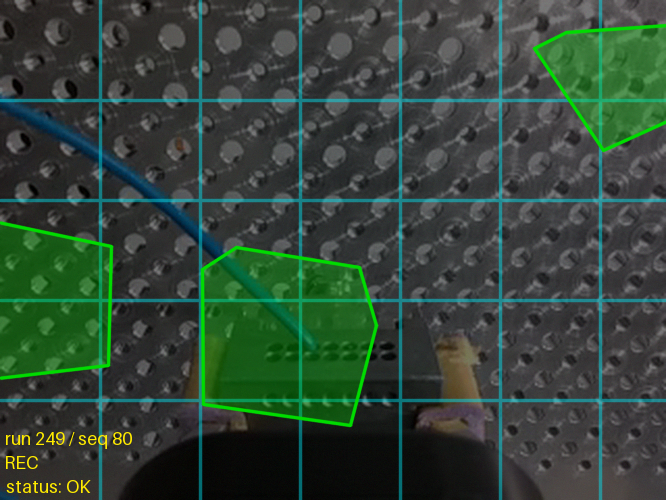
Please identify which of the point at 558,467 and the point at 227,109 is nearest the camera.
point at 227,109
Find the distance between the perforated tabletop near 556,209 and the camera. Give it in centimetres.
30.4
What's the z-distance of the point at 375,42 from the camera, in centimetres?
26.9
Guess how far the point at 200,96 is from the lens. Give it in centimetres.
27.4
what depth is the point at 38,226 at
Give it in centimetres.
29.2
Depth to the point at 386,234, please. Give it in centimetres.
30.4
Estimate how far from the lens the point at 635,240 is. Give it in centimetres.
31.3
